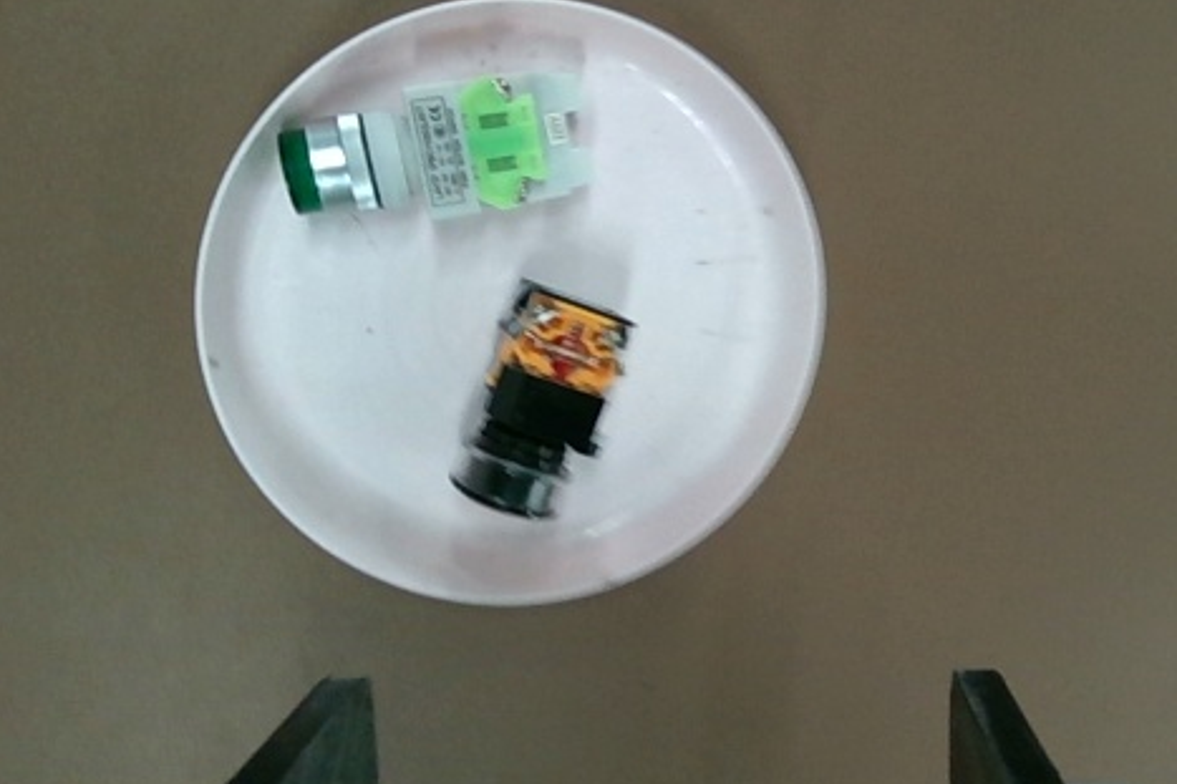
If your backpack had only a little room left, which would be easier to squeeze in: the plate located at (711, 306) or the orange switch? The orange switch.
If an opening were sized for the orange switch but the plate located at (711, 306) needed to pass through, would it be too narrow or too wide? Too narrow.
